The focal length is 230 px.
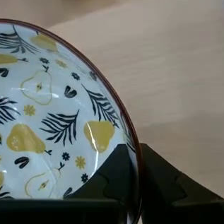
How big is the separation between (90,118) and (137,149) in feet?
0.14

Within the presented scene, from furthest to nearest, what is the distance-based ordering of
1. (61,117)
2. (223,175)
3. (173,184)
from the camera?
1. (223,175)
2. (61,117)
3. (173,184)

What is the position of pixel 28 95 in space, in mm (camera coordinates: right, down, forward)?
(-48, -9, 131)

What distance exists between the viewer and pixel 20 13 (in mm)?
430

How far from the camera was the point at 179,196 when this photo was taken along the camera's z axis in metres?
0.06

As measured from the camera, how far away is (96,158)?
12.2cm

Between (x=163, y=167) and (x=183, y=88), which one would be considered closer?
(x=163, y=167)

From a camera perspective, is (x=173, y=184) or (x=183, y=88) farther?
(x=183, y=88)

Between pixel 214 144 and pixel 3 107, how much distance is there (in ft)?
0.51

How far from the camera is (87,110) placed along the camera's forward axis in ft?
0.40

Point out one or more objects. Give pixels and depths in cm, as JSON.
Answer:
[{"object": "patterned bowl", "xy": [25, 120], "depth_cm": 13.5}]

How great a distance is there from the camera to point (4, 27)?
4.12 inches

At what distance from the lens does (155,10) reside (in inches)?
8.35

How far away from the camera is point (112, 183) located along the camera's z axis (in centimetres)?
6.7

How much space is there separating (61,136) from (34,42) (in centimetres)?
5.2

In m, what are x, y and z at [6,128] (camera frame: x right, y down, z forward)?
(-0.064, 0.010, 0.137)

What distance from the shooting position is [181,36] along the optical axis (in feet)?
0.66

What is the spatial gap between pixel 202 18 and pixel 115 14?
0.08 metres
